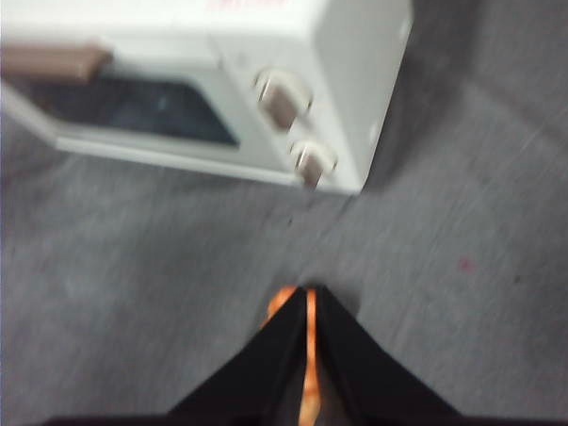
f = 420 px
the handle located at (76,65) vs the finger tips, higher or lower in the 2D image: higher
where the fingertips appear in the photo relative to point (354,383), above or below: above
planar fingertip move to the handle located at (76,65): left: 145 mm, up: 53 mm
